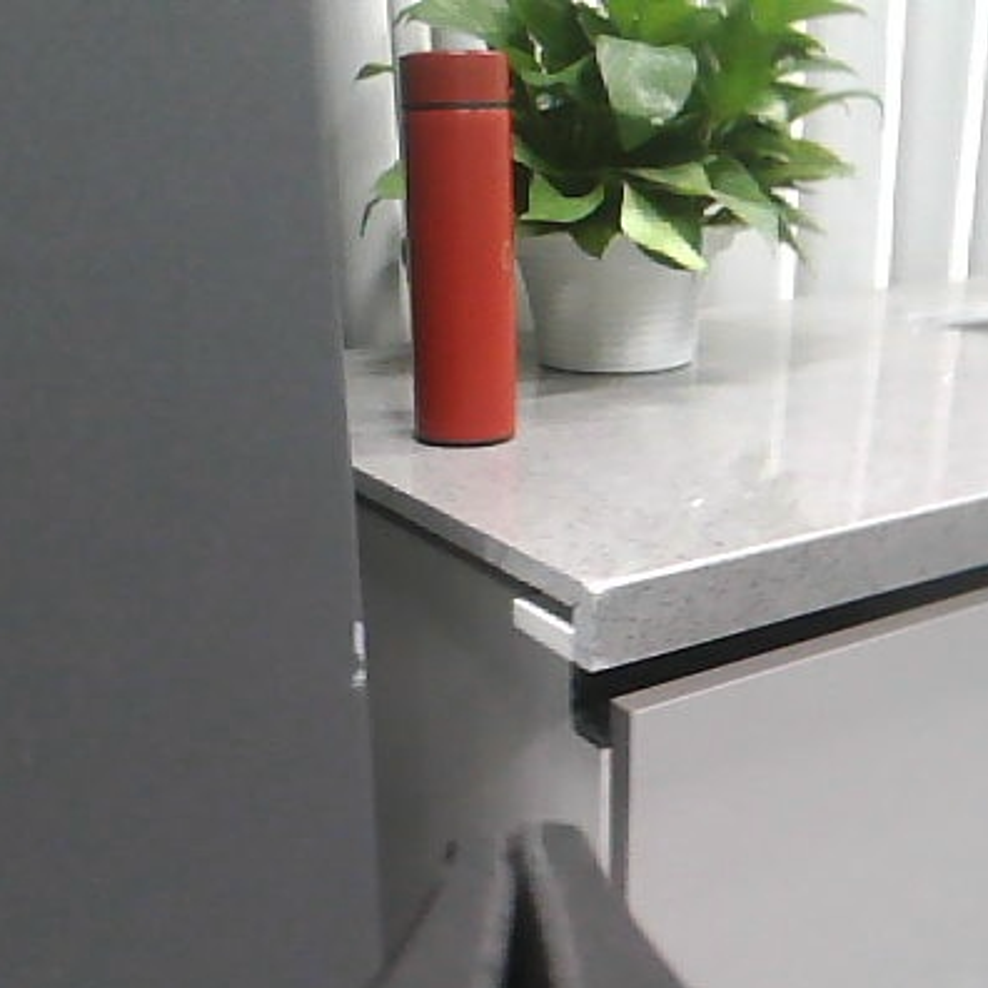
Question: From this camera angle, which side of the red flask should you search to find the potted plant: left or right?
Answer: right

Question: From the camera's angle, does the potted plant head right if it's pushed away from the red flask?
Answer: yes

